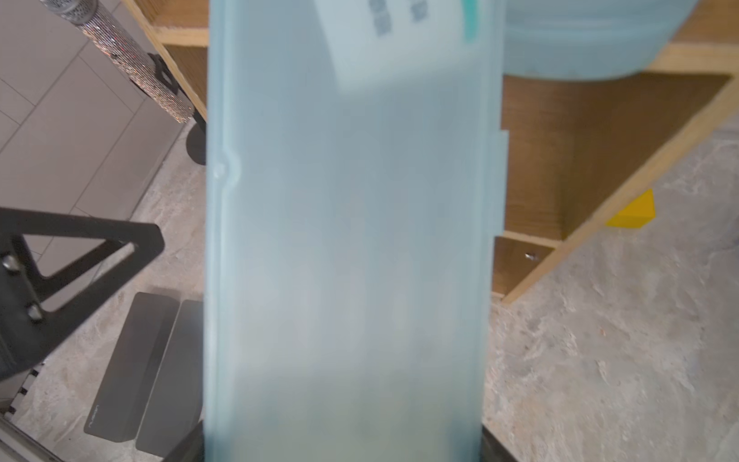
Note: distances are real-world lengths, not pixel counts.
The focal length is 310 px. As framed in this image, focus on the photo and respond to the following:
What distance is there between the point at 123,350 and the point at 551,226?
22.65 inches

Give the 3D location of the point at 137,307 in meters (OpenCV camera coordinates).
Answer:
(-0.374, 0.114, 0.447)

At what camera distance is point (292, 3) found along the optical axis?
72 millimetres

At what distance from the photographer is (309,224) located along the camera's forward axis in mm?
71

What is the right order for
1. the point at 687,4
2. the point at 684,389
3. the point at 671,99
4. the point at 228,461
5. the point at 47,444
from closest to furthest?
the point at 228,461 < the point at 687,4 < the point at 671,99 < the point at 684,389 < the point at 47,444

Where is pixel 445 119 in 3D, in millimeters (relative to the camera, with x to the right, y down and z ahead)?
(17, -24, 75)

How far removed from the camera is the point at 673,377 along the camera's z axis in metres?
0.37

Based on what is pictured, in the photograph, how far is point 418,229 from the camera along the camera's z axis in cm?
7.3

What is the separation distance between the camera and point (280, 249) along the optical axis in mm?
70

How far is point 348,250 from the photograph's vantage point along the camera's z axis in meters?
0.07

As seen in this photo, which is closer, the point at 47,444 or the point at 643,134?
the point at 643,134

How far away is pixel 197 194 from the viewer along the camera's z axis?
0.56 m

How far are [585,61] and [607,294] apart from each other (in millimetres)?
385

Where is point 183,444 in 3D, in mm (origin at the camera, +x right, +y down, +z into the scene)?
(-47, 51, 70)

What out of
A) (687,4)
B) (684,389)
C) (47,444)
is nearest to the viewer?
(687,4)

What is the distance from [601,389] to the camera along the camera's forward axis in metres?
0.37

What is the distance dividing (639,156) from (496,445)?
0.591 ft

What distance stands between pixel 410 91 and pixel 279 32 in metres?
0.03

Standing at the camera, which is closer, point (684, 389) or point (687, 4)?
point (687, 4)

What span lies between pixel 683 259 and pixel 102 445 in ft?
2.71

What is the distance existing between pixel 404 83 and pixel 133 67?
0.48 meters

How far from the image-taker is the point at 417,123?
0.07 m

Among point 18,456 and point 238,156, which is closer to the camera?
point 238,156
